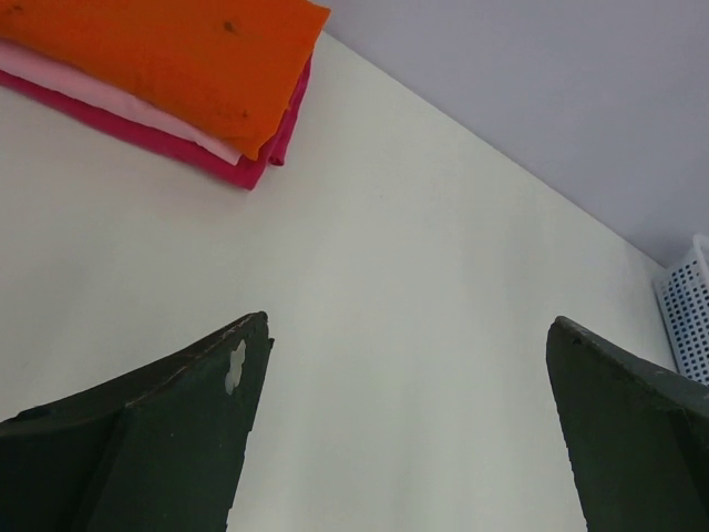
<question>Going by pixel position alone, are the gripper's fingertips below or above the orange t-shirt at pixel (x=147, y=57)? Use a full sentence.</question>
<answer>The gripper's fingertips appear below the orange t-shirt at pixel (x=147, y=57) in the camera image.</answer>
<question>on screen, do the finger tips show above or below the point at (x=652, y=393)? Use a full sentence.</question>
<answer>The finger tips appear above the point at (x=652, y=393) in the picture.</answer>
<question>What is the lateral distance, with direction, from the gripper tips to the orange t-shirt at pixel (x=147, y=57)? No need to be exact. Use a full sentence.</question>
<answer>Measured sideways from the fingers, the position of the orange t-shirt at pixel (x=147, y=57) is 19 cm to the left.</answer>
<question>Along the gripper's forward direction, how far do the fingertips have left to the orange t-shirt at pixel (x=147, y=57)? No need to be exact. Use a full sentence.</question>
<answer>Projected onto the approach axis, the distance from the fingertips to the orange t-shirt at pixel (x=147, y=57) comes to 26 cm.</answer>
